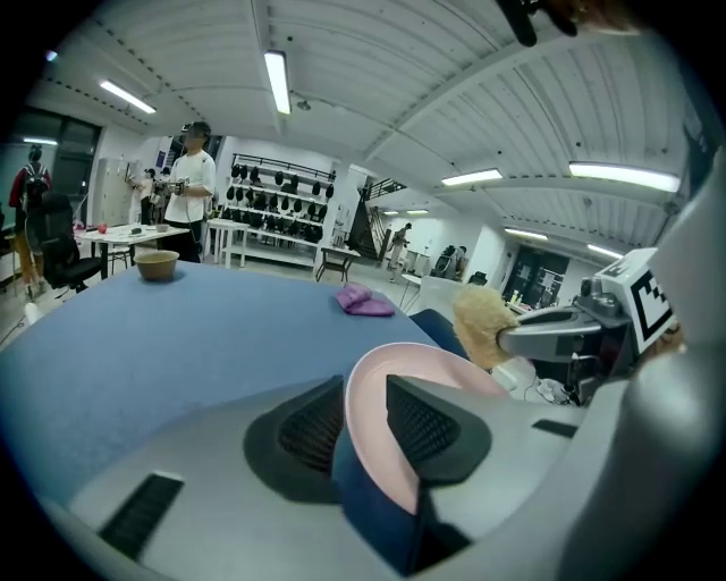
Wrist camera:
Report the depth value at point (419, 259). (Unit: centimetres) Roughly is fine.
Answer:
about 443 centimetres
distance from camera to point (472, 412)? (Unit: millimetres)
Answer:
about 45 millimetres
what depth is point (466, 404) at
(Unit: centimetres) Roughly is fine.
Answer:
about 5 centimetres
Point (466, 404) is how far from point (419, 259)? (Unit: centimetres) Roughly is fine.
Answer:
about 471 centimetres
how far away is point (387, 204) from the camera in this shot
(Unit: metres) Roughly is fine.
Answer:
about 4.62 metres
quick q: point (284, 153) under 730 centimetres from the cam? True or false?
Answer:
true
